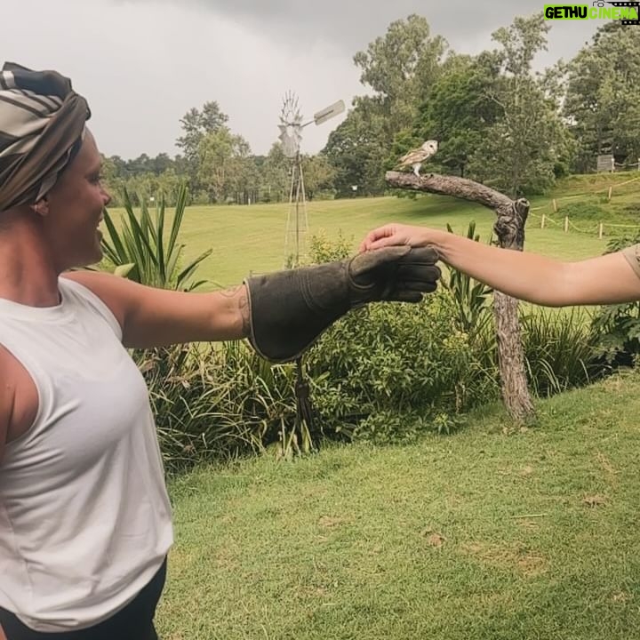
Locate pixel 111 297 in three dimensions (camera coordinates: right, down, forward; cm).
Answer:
(-32, -3, 101)

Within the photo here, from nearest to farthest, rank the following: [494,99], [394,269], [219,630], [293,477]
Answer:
[394,269], [219,630], [293,477], [494,99]

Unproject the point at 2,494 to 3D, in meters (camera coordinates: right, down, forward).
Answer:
(-0.37, 0.20, 0.75)

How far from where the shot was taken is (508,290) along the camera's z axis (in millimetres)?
1387

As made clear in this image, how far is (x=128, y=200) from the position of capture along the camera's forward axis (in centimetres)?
331

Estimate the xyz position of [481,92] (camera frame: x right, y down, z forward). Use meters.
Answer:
(2.96, -4.18, 12.02)

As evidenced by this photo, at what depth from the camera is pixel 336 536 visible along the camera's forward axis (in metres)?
2.57

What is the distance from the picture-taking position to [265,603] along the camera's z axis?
2168 millimetres

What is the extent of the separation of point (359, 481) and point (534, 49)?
1018cm

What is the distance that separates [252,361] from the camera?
11.9 ft

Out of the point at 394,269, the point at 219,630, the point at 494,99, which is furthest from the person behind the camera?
the point at 494,99

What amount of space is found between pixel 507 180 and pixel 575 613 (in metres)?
11.3

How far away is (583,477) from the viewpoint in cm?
295

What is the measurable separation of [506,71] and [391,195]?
15.1ft

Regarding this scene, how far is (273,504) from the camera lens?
2.88 m

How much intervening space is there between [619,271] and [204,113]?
1457 centimetres

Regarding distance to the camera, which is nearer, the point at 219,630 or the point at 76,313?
the point at 76,313

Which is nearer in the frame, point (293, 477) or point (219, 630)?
point (219, 630)

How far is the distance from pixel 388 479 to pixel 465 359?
3.21 feet

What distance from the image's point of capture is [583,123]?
582 inches

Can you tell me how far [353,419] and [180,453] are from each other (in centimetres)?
95

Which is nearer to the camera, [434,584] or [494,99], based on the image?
[434,584]

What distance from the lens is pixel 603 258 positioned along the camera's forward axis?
1.35 m
